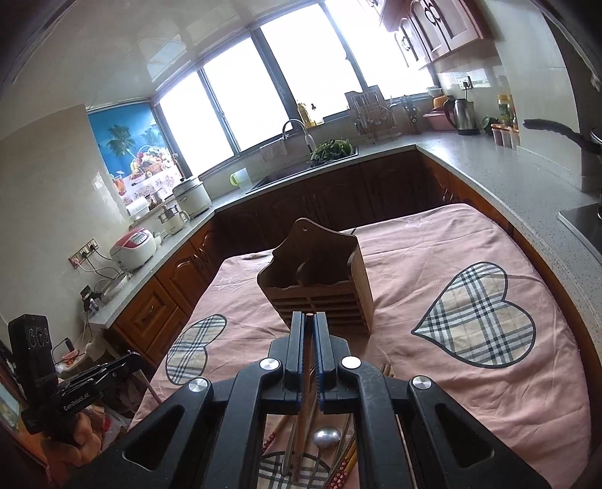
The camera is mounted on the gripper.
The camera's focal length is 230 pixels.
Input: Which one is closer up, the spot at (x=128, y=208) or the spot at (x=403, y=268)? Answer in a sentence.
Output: Between the spot at (x=403, y=268) and the spot at (x=128, y=208), the nearer to the camera turns out to be the spot at (x=403, y=268).
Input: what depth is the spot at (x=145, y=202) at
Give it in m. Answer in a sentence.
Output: The spot at (x=145, y=202) sits 1.56m from the camera.
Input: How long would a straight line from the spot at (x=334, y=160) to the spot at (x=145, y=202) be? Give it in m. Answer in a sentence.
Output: The segment joining the spot at (x=334, y=160) and the spot at (x=145, y=202) has a length of 1.55m.
